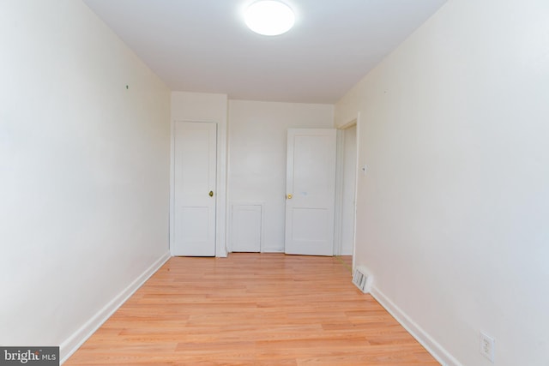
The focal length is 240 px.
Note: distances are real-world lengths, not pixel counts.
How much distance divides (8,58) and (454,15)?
8.17 feet

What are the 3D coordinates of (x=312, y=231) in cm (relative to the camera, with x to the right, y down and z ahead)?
(59, 76, 371)

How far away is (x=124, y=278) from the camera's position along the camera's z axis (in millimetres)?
2271

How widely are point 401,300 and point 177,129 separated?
3334mm

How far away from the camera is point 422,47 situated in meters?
1.81

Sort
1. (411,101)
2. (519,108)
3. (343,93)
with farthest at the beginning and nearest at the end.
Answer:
(343,93), (411,101), (519,108)

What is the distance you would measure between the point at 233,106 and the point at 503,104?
3.21 metres

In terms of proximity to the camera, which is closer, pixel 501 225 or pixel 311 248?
pixel 501 225

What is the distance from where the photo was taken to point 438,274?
1.62 meters

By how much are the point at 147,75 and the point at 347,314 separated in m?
3.17

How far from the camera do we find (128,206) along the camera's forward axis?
2.29 m

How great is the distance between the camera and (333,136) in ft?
11.8

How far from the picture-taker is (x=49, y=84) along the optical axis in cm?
140

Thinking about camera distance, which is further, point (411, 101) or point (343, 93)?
point (343, 93)

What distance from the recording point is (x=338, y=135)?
3.64 m

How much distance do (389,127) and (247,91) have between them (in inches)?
76.2

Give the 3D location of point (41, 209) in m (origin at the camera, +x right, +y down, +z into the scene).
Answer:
(-1.31, 0.15, 1.35)

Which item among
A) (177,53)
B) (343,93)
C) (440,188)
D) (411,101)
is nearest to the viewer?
(440,188)

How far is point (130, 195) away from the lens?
7.64ft

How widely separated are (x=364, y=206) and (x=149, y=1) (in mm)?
2620

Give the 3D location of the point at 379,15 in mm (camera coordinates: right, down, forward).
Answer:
(747, -1188, 1702)

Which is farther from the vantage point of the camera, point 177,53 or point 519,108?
point 177,53

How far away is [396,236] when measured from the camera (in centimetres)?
209
